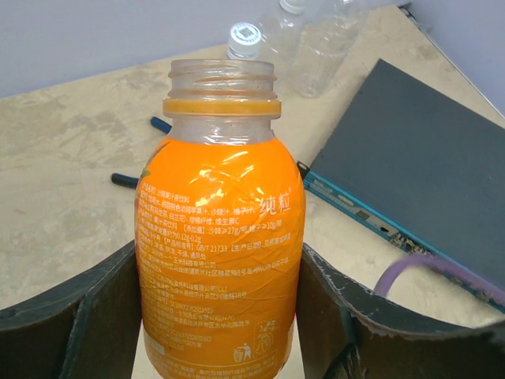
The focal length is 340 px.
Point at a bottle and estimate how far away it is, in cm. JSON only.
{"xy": [221, 203], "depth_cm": 9.8}
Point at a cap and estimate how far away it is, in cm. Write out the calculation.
Pixel: (245, 33)
Endpoints: (229, 39), (260, 42)
Apparent span = √((260 - 229)² + (42 - 39)²) = 31 px
Real span ≈ 2.9 cm
Depth = focal length · real span / apparent span = 340 · 2.9 / 31 = 31.8 cm
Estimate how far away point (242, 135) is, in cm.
10.4
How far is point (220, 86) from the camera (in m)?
0.10
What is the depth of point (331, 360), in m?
0.09
